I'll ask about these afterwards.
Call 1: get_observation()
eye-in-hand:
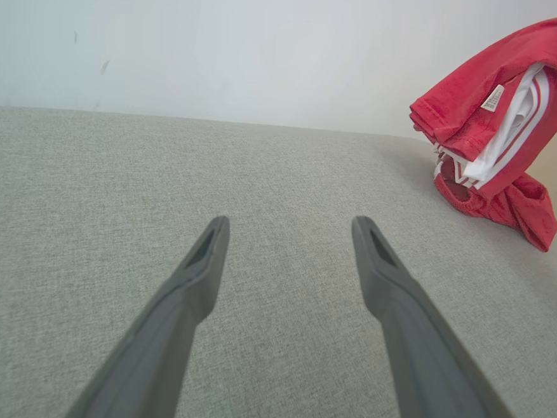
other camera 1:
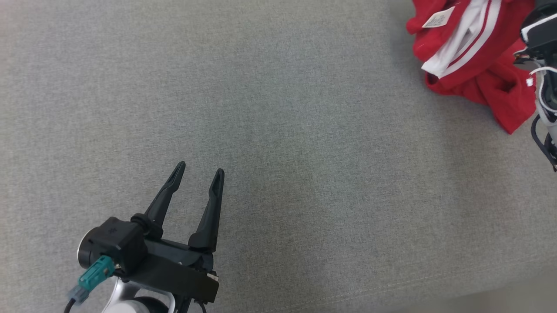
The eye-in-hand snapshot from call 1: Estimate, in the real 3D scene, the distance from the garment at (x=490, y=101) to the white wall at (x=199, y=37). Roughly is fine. around 39 centimeters
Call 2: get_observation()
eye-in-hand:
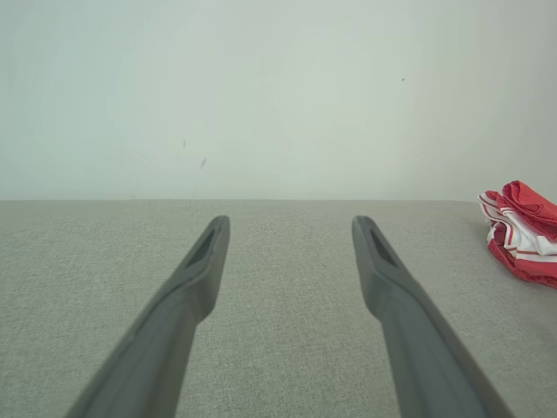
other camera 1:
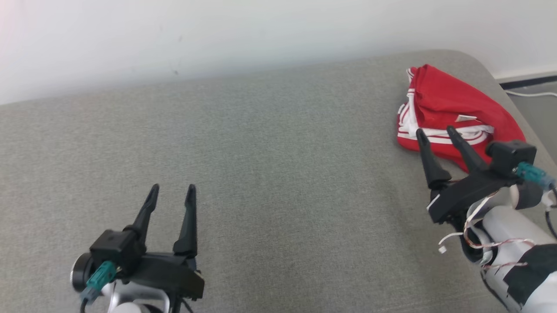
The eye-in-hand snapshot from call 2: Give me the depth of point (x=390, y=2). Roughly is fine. around 50 centimeters
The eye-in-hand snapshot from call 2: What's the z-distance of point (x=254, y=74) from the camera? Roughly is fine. around 50 centimeters
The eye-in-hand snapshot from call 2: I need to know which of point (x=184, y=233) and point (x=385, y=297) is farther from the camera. point (x=184, y=233)
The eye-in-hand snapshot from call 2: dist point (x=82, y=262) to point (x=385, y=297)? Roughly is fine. around 30 centimeters
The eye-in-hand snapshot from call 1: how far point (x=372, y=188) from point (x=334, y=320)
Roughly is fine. around 19 centimeters
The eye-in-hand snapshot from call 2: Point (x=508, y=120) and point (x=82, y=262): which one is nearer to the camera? point (x=82, y=262)
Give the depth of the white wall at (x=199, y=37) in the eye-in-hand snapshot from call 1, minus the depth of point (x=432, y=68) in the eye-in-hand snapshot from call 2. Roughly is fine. -14 centimeters
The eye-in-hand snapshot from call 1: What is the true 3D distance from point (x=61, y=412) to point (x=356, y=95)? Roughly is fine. around 65 centimeters
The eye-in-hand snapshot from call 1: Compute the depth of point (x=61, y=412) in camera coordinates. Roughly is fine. around 13 centimeters
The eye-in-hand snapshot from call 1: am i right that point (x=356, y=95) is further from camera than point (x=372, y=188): yep
